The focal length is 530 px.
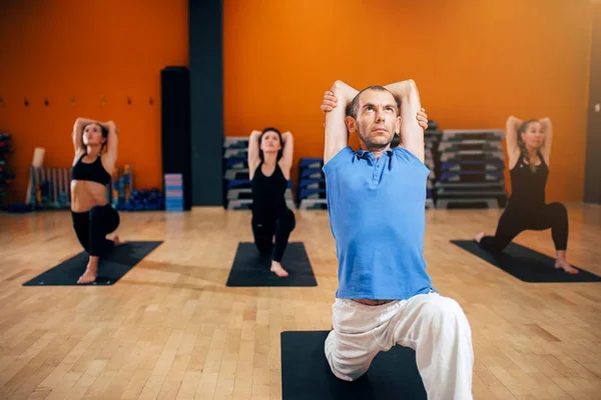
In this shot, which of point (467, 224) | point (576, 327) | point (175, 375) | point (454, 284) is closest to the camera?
point (175, 375)

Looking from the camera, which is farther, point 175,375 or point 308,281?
point 308,281

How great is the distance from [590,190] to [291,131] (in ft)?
14.4

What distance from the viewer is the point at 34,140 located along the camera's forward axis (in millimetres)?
7234

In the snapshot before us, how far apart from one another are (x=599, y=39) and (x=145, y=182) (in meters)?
6.70

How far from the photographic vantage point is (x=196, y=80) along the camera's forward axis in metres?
7.07

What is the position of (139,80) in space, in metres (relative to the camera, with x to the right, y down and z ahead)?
(-2.22, -1.66, 7.30)

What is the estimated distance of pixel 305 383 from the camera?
6.37ft

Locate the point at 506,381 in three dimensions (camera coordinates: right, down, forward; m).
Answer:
(0.79, 0.70, 2.03)

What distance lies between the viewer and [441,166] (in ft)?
24.0

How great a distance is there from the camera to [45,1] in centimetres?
713

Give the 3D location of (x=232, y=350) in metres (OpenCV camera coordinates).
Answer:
(-0.30, 0.67, 2.34)

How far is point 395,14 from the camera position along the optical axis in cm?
746

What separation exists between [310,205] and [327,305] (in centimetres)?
424

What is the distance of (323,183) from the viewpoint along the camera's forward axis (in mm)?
7301

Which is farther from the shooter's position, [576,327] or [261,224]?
[261,224]

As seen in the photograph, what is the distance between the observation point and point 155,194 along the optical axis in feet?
23.5

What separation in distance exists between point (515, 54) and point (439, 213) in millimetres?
2744

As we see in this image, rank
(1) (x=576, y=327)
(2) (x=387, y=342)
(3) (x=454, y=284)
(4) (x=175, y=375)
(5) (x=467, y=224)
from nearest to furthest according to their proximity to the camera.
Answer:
(2) (x=387, y=342) → (4) (x=175, y=375) → (1) (x=576, y=327) → (3) (x=454, y=284) → (5) (x=467, y=224)

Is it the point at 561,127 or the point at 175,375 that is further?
the point at 561,127

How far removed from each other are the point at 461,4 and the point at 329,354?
22.3 ft

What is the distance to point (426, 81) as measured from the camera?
7562 mm

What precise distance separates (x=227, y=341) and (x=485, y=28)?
263 inches
